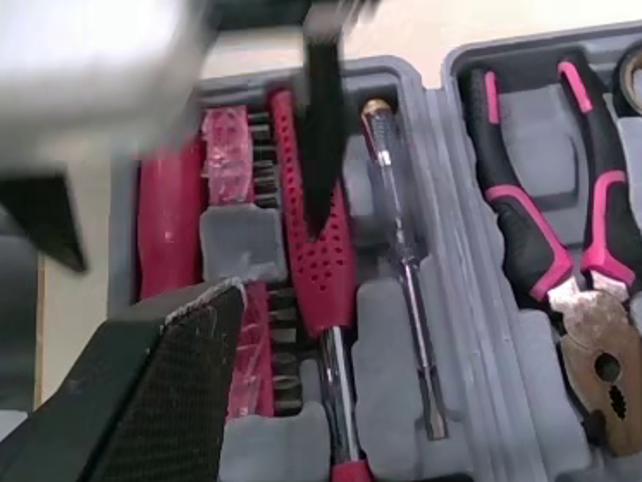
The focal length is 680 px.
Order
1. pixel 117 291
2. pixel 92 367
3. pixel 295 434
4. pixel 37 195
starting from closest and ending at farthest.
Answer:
pixel 92 367, pixel 37 195, pixel 295 434, pixel 117 291

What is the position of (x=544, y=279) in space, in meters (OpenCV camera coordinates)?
(0.076, 0.013, 0.220)

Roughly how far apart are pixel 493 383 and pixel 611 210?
0.249ft

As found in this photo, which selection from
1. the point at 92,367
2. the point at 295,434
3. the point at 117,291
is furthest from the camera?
the point at 117,291

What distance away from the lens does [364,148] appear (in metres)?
0.261

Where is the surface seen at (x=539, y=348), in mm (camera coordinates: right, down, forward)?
(71, 35, 211)

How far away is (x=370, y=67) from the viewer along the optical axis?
0.265m

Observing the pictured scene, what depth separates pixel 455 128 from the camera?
0.252 m

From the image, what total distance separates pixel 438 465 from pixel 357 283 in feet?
0.224

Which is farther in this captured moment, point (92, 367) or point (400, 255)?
point (400, 255)

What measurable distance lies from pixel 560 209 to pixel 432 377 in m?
0.078

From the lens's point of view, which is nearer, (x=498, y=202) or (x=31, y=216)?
(x=31, y=216)

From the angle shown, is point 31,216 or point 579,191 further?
point 579,191

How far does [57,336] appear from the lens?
0.256 meters

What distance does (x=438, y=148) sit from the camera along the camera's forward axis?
247 mm

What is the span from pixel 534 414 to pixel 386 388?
47mm

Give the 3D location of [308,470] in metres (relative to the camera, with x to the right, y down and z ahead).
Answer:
(-0.003, 0.070, 0.208)

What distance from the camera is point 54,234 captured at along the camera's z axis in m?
0.201

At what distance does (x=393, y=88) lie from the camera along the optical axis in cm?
26.4

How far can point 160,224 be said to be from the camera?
0.816 ft

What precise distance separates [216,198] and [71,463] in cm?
19.8

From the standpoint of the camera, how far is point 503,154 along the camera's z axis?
24.5 centimetres

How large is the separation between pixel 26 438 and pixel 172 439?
0.015 metres
